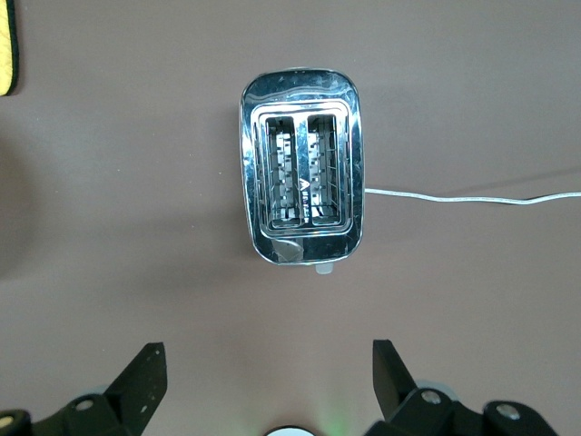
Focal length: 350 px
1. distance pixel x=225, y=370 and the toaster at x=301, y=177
45.2 cm or so.
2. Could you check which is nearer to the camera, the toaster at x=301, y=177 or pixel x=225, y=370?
The toaster at x=301, y=177, it seems.
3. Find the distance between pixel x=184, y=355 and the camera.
68.5 cm.
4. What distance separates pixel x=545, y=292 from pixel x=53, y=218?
I'd say 93.4 cm.
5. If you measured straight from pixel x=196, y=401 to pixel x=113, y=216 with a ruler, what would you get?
About 40.1 cm apart.
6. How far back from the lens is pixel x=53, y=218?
Its depth is about 62.7 cm.
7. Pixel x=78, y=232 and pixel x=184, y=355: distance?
Around 30.6 cm, point to point.
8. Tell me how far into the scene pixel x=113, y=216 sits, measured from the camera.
63.0 cm.
